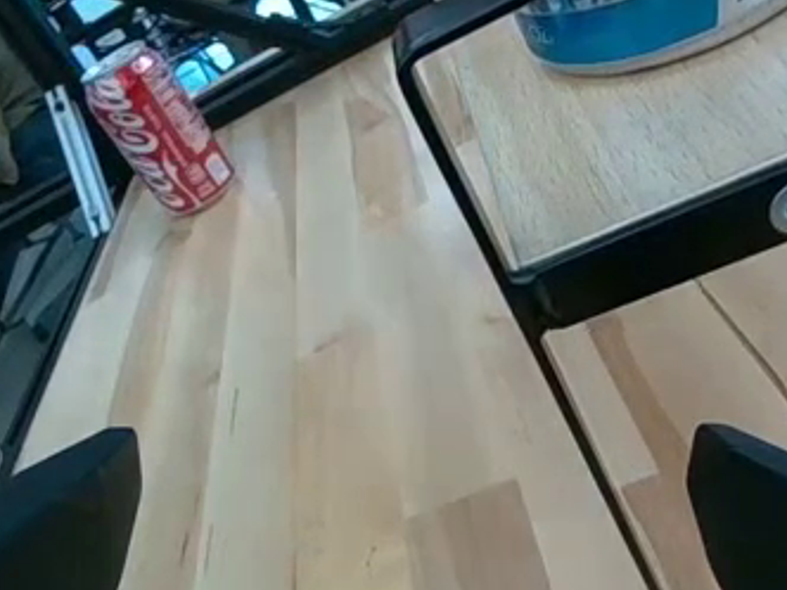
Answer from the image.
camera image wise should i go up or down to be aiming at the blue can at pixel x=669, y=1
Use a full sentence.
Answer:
In the camera picture, the vertical way to aim at the blue can at pixel x=669, y=1 is up.
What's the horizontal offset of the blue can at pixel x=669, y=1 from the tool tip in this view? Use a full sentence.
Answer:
The side offset from the fingertips to the blue can at pixel x=669, y=1 works out to 3.8 centimeters right.
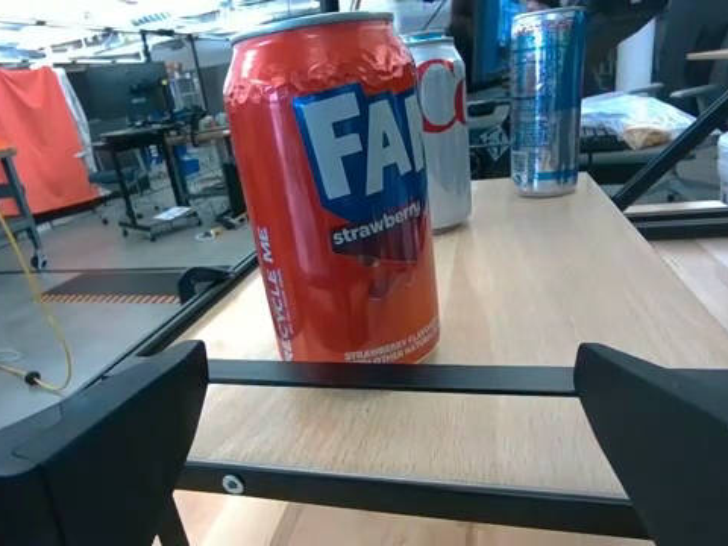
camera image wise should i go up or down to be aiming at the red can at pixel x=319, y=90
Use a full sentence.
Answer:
In the camera picture, the vertical way to aim at the red can at pixel x=319, y=90 is up.
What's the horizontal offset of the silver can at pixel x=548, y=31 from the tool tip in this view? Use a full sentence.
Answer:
The side offset from the fingertips to the silver can at pixel x=548, y=31 works out to 14.0 centimeters right.
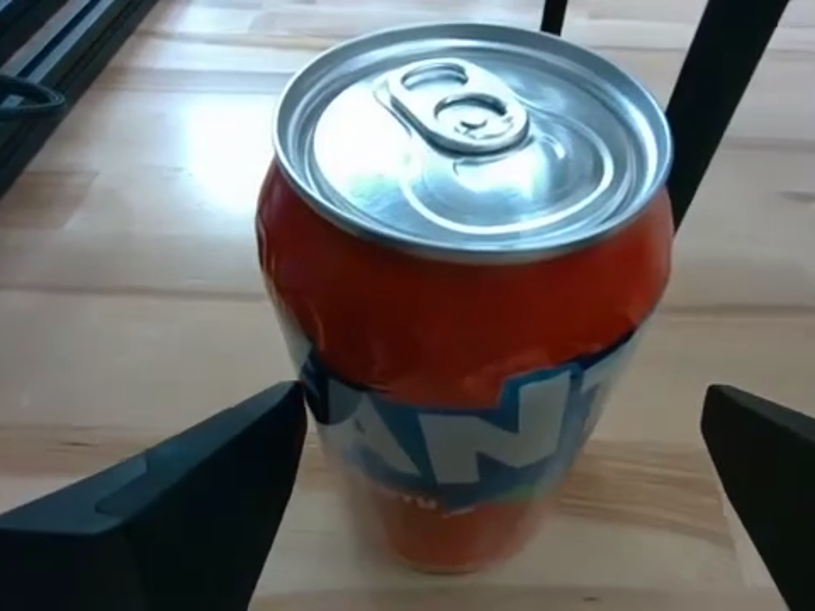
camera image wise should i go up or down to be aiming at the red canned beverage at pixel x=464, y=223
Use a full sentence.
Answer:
In the camera picture, the vertical way to aim at the red canned beverage at pixel x=464, y=223 is up.
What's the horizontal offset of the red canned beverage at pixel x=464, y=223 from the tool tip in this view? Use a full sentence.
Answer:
The side offset from the fingertips to the red canned beverage at pixel x=464, y=223 works out to 0.9 centimeters left.
